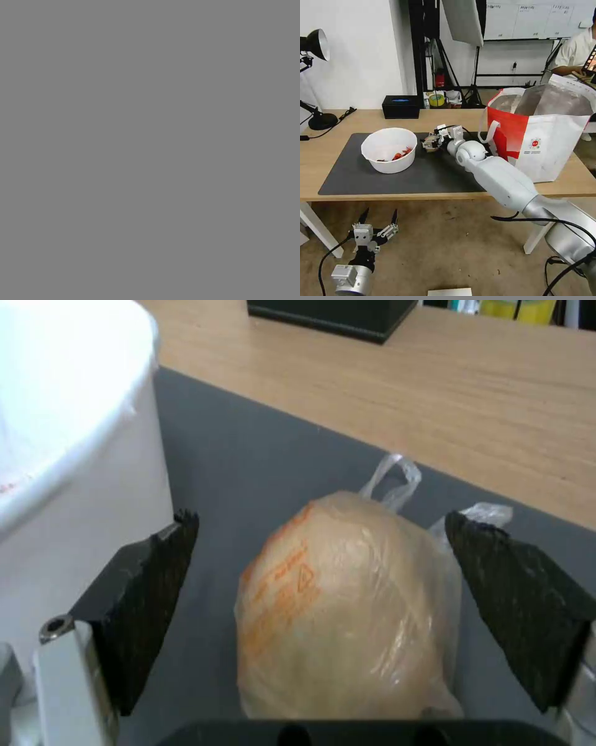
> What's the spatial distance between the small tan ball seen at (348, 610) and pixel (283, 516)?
9.9 cm
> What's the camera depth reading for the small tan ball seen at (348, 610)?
10.1 cm
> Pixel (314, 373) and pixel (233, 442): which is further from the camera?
pixel (314, 373)
